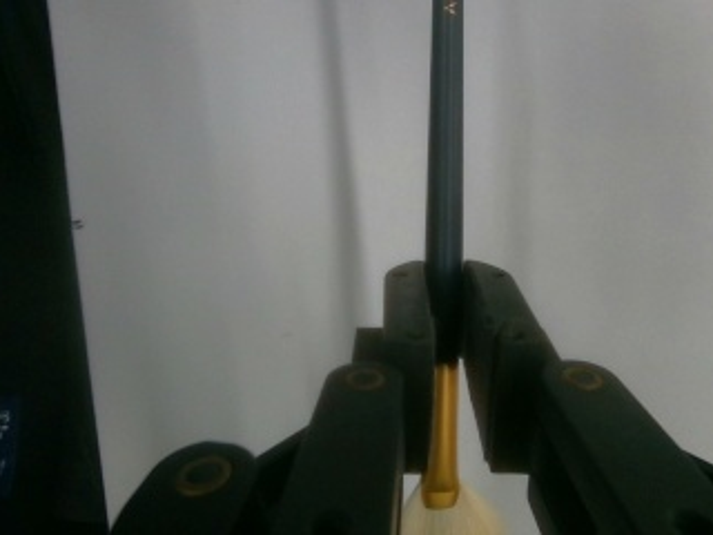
> Can you tell if the point at (560, 121) is more than 10 centimeters away from the camera? (Y/N)
Y
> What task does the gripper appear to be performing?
The gripper appears to be grasping and handling a brush with a dark handle.
> Guess how far the point at (647, 302) is from the lens.
17.3 centimeters
> What distance is the brush at (442, 168) from the camera at?
8.8 centimeters
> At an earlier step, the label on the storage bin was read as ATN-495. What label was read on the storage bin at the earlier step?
ATN-495
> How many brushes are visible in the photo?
One
> Find the distance between the point at (473, 41) and the camera.
16.9 centimeters
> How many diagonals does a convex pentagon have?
A convex pentagon has five diagonals.
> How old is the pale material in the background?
Cannot be determined from the photo
